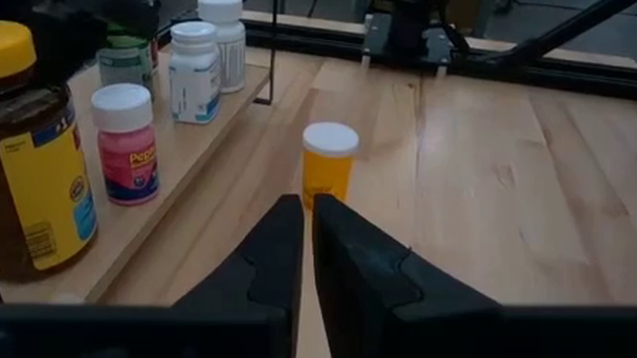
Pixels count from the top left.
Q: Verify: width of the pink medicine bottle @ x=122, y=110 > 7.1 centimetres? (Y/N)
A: N.
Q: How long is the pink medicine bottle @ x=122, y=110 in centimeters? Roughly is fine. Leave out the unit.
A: 8
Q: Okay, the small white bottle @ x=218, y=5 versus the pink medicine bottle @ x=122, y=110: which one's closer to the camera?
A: pink medicine bottle
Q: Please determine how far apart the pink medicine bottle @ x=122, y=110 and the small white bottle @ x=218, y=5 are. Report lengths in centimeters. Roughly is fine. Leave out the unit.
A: 19
